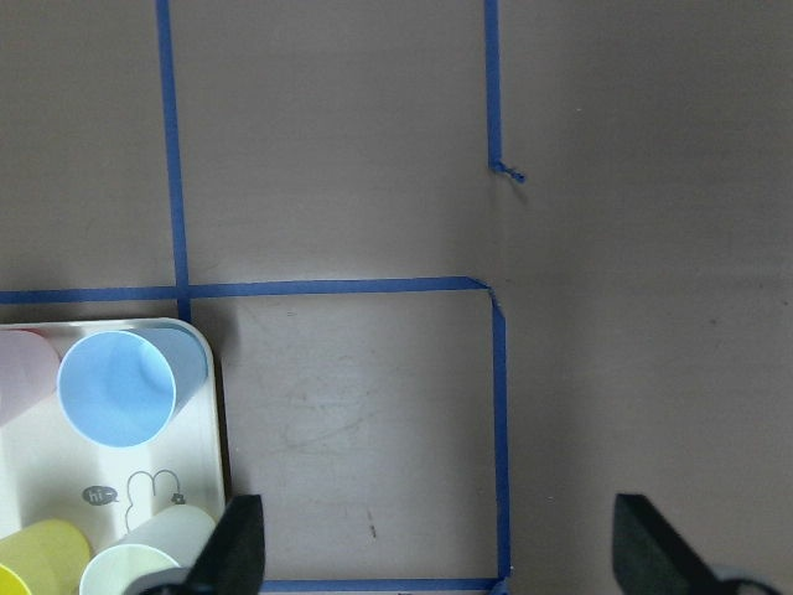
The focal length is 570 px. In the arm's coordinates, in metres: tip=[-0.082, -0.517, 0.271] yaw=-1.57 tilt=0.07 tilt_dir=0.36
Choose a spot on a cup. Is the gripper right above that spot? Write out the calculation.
Cup: pixel (125, 381)
Spot straight below the gripper: (428, 359)
Offset right in the image ≈ -0.225 m
Offset up in the image ≈ -0.009 m
Image right, in the arm's axes = (cos(yaw), sin(yaw)) = (cos(-1.57), sin(-1.57)) = (0.001, -1.000)
Image up, in the arm's axes = (-sin(yaw), cos(yaw)) = (1.000, 0.001)
Move = offset right × image right + offset up × image up = -0.225 × (0.001, -1.000) + (-0.009) × (1.000, 0.001) = (-0.009, 0.225) m
New position = tip + move = (-0.082, -0.517) + (-0.009, 0.225) = (-0.091, -0.292) m
Length of the move = √((-0.009)² + 0.225²) = 0.225 m
Lined up (within 0.02 m)? 0.225 ≥ 0.02, so no
